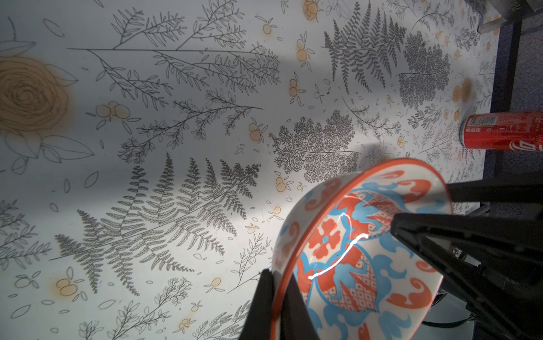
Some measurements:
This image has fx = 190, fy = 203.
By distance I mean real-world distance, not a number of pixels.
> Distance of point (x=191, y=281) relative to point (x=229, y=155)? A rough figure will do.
Roughly 12cm in a straight line.
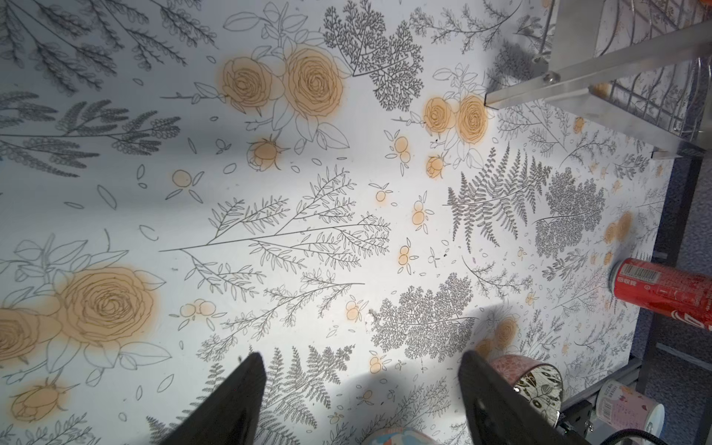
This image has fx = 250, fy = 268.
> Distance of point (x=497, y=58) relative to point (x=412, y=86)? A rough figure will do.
Roughly 10cm in a straight line.
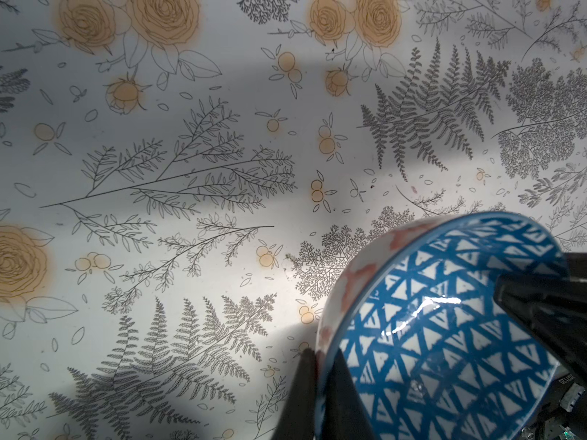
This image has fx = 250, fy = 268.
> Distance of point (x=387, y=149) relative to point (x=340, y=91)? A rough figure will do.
Roughly 6cm in a straight line.
